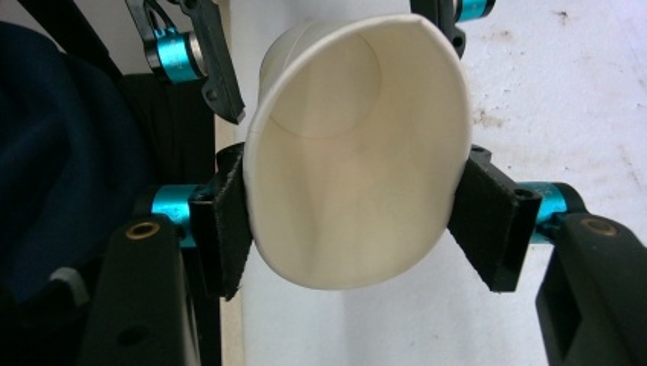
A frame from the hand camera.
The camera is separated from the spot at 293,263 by 0.097 m.
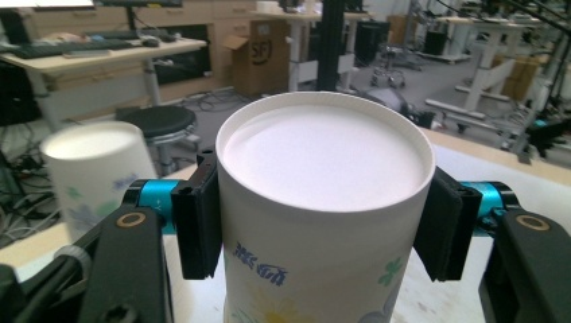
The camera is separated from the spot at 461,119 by 2.188 m.
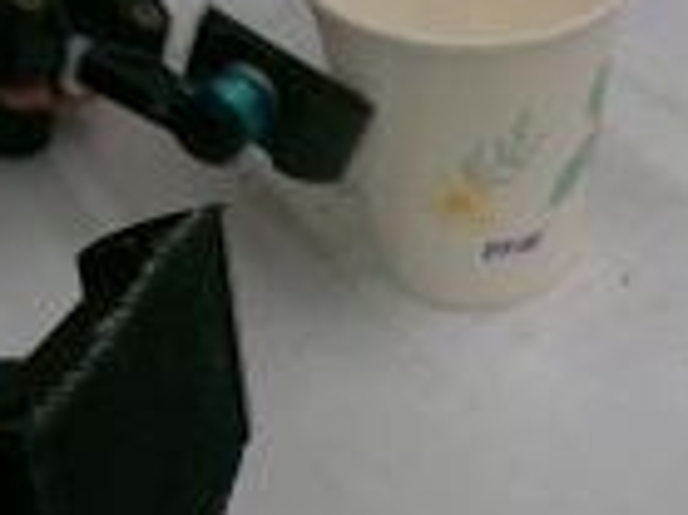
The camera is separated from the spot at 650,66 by 0.336 m.
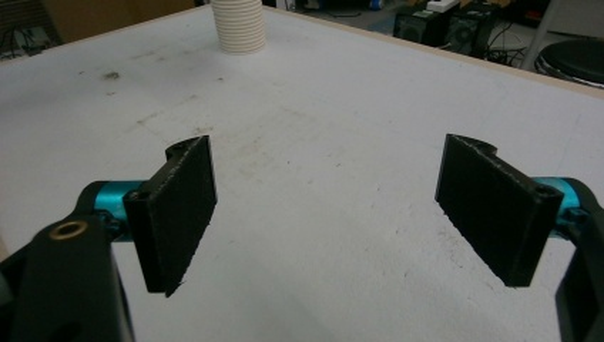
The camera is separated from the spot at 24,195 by 0.260 m.
